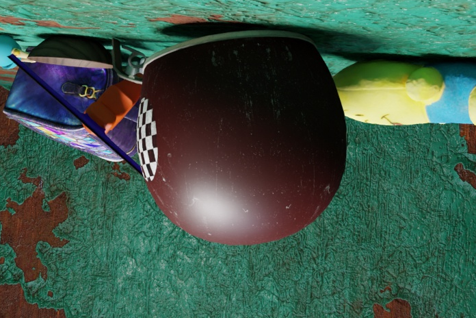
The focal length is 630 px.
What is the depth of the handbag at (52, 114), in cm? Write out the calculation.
Edges: (5, 102), (136, 151)
Actual size ~ 22.8 cm
Apparent size = sqrt((136 - 5)**2 + (151 - 102)**2) = 140 px
Depth = focal length * actual size / apparent size = 630 * 22.8 / 140 = 102.6 cm
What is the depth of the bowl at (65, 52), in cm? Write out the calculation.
Edges: (29, 51), (111, 60)
Actual size ~ 11.0 cm
Apparent size = sqrt((111 - 29)**2 + (60 - 51)**2) = 82 px
Depth = focal length * actual size / apparent size = 630 * 11.0 / 82 = 84.5 cm
